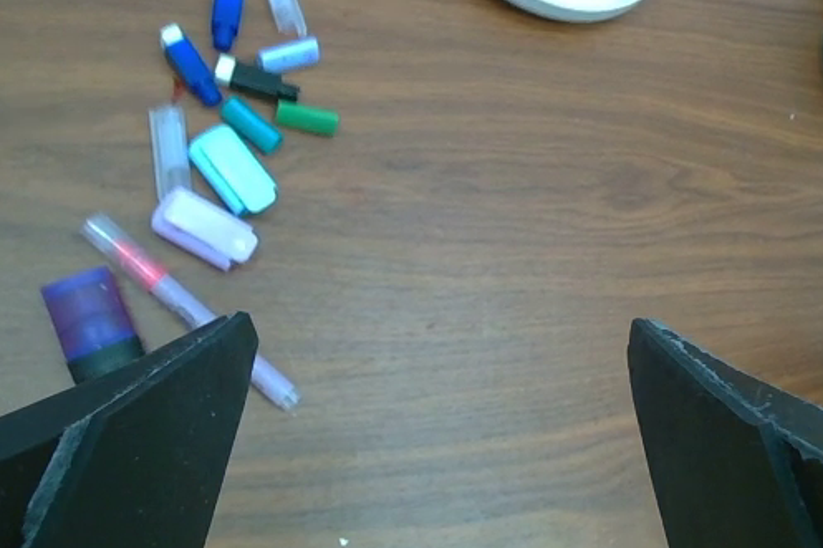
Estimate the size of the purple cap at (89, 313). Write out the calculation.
True size ≈ 3.2 cm
Edges: (75, 275), (102, 348)
Size in pixels = √((102 - 75)² + (348 - 275)²) = 78 px
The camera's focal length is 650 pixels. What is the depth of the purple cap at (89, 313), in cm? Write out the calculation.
Distance = focal length × true size / size in pixels = 650 × 3.2 / 78 = 26.7 cm
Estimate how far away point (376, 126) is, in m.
0.35
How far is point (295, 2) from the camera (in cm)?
33.9
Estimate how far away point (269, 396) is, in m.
0.29
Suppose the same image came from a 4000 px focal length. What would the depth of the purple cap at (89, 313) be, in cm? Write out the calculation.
Distance = focal length × true size / size in pixels = 4000 × 3.2 / 78 = 164.1 cm
